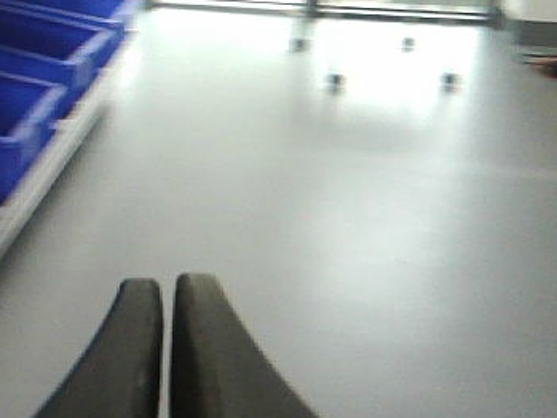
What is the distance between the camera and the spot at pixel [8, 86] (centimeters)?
Looks like 183.7 cm.
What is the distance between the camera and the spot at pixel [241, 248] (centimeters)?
Looks like 199.1 cm.
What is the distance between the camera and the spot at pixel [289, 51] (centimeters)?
Looks like 336.8 cm.
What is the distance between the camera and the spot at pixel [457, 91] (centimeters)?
Looks like 301.8 cm.
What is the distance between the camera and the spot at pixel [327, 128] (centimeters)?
Looks like 266.6 cm.
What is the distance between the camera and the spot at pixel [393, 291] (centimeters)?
Looks like 187.2 cm.
